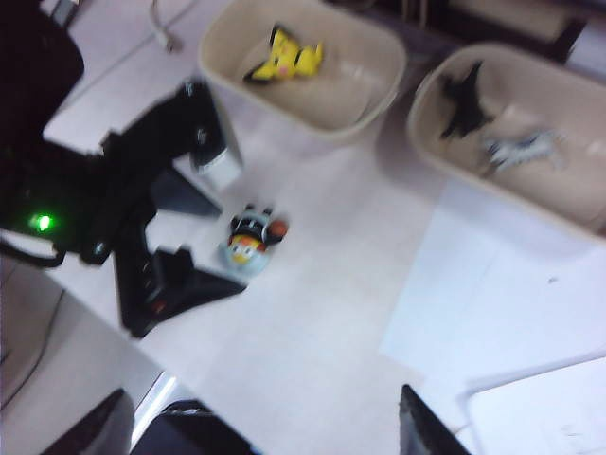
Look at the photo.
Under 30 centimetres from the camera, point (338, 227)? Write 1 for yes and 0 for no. 0
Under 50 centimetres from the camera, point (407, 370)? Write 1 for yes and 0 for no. 1
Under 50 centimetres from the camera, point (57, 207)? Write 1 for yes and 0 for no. 1
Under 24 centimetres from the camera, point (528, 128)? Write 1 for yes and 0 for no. 0
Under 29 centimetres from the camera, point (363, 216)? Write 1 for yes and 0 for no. 0
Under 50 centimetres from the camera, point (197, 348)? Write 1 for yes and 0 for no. 1
